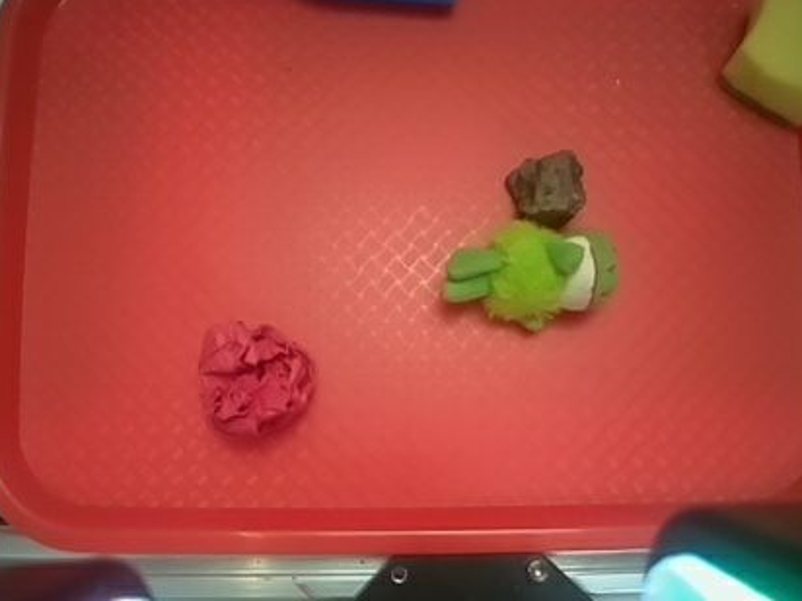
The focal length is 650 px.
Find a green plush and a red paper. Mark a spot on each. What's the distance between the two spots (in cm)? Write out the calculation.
Green plush: at (528, 275), depth: about 26.2 cm
Red paper: at (257, 376), depth: about 26.8 cm
Offset in the image plane: about 11.9 cm
Depth offset = 26.8 - 26.2 = 0.6 cm
Distance = sqrt(offset in the image plane^2 + depth offset^2) = sqrt(11.9^2 + 0.6^2) = 11.9 cm
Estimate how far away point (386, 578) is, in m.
0.273
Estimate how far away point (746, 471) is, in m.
0.293
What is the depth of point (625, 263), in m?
0.300
